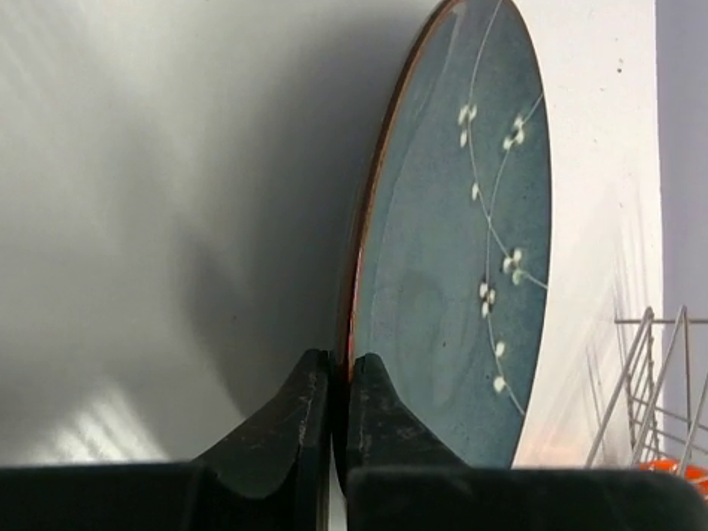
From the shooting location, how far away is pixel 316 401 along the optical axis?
4.26 inches

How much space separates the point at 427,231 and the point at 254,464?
0.433 ft

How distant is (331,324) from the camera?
19.8cm

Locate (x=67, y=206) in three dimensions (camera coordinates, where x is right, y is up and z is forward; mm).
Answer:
(-62, 13, 128)

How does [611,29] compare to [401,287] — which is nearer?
[401,287]

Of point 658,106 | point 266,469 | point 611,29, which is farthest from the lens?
point 658,106

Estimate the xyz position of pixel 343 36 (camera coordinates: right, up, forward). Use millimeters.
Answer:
(-3, 72, 188)

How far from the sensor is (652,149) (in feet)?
1.612

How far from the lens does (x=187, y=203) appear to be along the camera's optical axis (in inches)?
5.92

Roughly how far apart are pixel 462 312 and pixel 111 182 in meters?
0.141

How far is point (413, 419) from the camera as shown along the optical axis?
0.314 feet

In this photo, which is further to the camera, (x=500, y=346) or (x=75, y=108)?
(x=500, y=346)

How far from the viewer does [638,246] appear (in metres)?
0.494

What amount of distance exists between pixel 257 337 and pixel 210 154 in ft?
0.178

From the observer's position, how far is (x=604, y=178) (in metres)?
0.405

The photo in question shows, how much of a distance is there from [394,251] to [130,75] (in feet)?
0.286

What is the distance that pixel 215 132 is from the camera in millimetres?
155

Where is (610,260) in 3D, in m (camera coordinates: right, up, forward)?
(0.195, 0.004, 0.438)

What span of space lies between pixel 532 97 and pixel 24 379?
201mm

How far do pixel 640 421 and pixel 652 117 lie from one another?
0.290m

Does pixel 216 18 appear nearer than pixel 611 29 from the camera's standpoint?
Yes

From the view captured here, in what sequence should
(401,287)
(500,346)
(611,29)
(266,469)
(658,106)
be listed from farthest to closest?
(658,106) > (611,29) > (500,346) > (401,287) > (266,469)

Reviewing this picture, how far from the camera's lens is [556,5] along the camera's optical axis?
0.309 m
